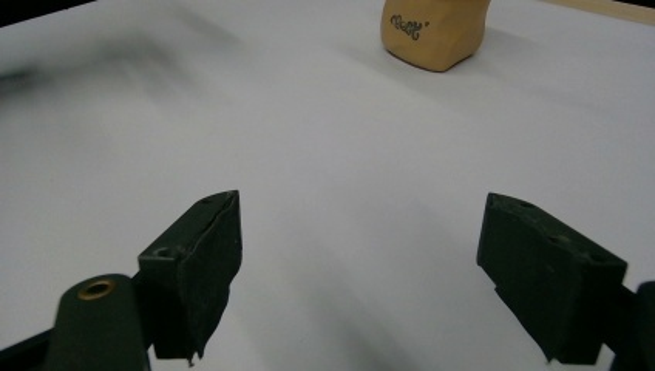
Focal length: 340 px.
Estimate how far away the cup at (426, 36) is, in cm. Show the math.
True span ≈ 8.1 cm
Opposite edges: (382, 36), (482, 36)
Apparent span = 482 − 382 = 100 px
Depth = focal length × true span / apparent span = 340 × 8.1 / 100 = 27.5 cm
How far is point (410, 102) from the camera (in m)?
0.25
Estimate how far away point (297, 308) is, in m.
0.16
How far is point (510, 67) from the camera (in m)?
0.27
